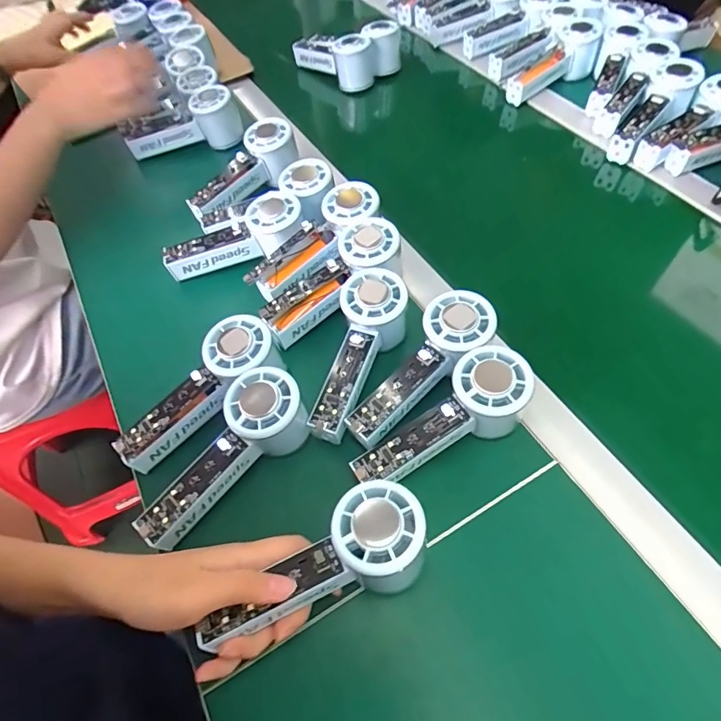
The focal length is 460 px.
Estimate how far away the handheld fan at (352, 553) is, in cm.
29.5
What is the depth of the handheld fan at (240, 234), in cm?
47.9
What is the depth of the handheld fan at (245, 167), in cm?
53.8
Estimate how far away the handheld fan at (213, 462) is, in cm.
35.5
